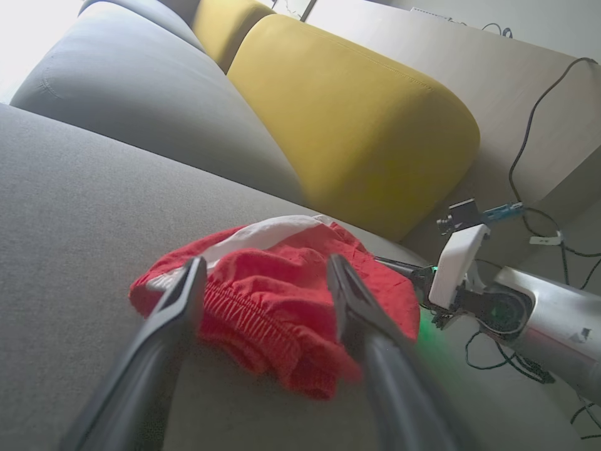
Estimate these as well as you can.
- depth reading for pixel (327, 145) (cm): 79.5
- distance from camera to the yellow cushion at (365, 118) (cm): 73.2
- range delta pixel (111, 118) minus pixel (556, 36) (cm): -60.3
